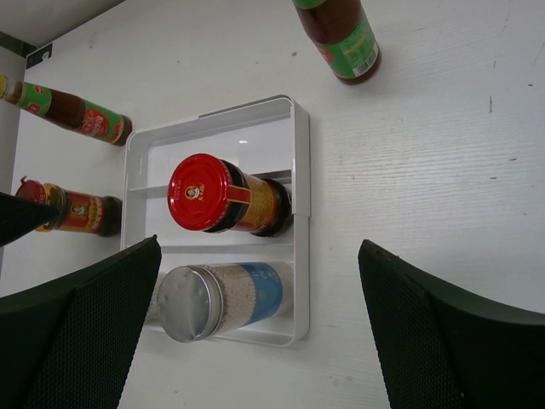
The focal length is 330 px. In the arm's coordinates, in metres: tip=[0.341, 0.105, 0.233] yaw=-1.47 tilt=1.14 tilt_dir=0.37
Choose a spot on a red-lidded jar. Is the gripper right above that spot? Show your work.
Red-lidded jar: at (213, 198)
Where the gripper would land: (375, 260)
Gap right in the picture ≈ -0.094 m
Gap up in the picture ≈ 0.046 m
Picture right, in the arm's axes = (cos(yaw), sin(yaw)) = (cos(-1.47), sin(-1.47)) = (0.101, -0.995)
Picture up, in the arm's axes = (-sin(yaw), cos(yaw)) = (0.995, 0.101)
Move = gap right × picture right + gap up × picture up = -0.094 × (0.101, -0.995) + 0.046 × (0.995, 0.101) = (0.036, 0.098) m
New position = tip + move = (0.341, 0.105) + (0.036, 0.098) = (0.377, 0.203) m
Length of the move = √(0.036² + 0.098²) = 0.104 m
Lined up (within 0.02 m)? 0.104 ≥ 0.02, so no
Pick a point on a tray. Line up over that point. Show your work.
Tray: at (260, 135)
Where the gripper would land: (375, 260)
Gap right in the picture ≈ -0.132 m
Gap up in the picture ≈ 0.154 m
Picture right, in the arm's axes = (cos(yaw), sin(yaw)) = (cos(-1.47), sin(-1.47)) = (0.101, -0.995)
Picture up, in the arm's axes = (-sin(yaw), cos(yaw)) = (0.995, 0.101)
Move = gap right × picture right + gap up × picture up = -0.132 × (0.101, -0.995) + 0.154 × (0.995, 0.101) = (0.140, 0.147) m
New position = tip + move = (0.341, 0.105) + (0.140, 0.147) = (0.481, 0.252) m
Length of the move = √(0.140² + 0.147²) = 0.203 m
Lined up already (within 0.02 m)? 0.203 ≥ 0.02, so no
